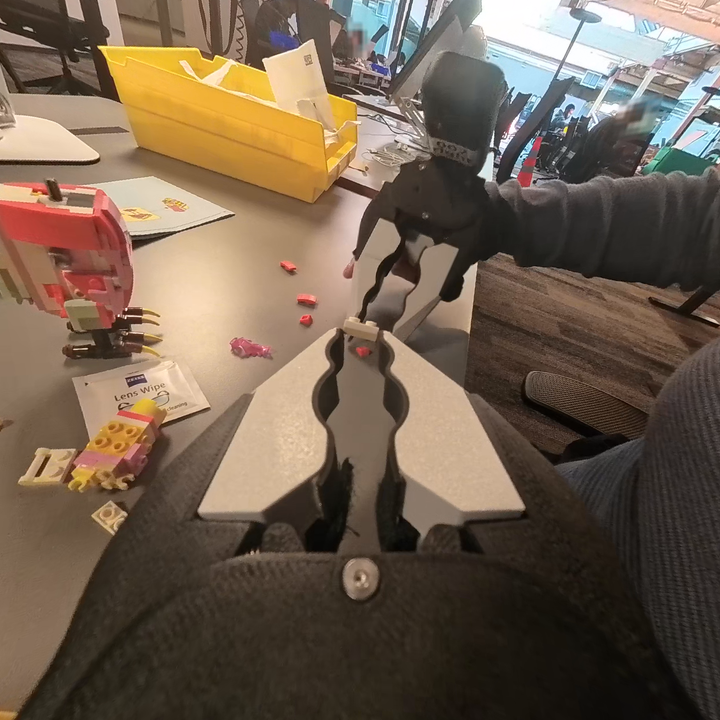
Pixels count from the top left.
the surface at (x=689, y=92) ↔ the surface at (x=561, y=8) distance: 7.0 ft
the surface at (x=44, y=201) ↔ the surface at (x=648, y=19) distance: 23.1 ft
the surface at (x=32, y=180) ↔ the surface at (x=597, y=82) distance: 22.4 ft
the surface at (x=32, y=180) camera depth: 1.1 ft
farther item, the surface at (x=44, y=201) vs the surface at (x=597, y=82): The surface at (x=597, y=82)
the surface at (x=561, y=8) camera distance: 13.8 ft
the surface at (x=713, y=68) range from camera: 14.0 ft
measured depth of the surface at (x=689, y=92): 14.3 ft
